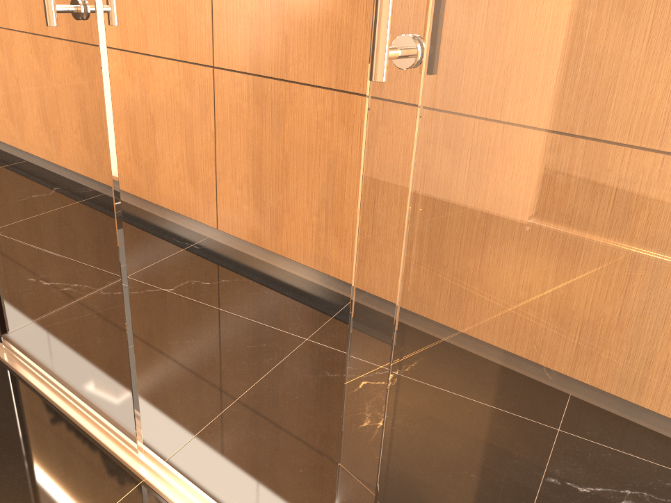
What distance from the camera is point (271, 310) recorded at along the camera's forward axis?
2.70m

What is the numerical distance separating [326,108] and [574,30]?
1.91 metres

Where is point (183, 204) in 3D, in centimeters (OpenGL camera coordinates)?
(-84, 26, -339)

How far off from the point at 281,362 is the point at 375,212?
145 centimetres

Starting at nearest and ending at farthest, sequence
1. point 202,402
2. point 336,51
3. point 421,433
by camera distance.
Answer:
point 421,433 < point 202,402 < point 336,51

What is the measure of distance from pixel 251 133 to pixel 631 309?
2.35 m

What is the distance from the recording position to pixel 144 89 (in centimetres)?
332

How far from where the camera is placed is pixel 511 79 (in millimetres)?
770

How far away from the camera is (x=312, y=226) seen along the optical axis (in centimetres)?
281

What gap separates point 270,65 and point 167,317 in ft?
3.86

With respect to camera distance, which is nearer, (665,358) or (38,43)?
(665,358)

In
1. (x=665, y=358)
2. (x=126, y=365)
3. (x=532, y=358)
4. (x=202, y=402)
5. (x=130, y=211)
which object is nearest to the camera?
(x=665, y=358)

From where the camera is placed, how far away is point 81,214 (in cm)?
164

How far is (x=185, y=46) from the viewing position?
301cm

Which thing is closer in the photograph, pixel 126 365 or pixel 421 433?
pixel 421 433

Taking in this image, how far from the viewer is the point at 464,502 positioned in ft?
3.33

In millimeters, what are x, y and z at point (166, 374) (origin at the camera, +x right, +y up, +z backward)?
(-614, -449, -2231)

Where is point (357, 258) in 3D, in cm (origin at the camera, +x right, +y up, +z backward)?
(4, -1, -106)

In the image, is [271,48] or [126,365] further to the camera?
[271,48]

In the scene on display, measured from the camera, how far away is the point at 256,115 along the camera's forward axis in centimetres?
284

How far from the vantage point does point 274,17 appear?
8.54 ft

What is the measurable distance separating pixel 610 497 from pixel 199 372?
1.66 m

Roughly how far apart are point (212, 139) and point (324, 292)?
3.15 feet
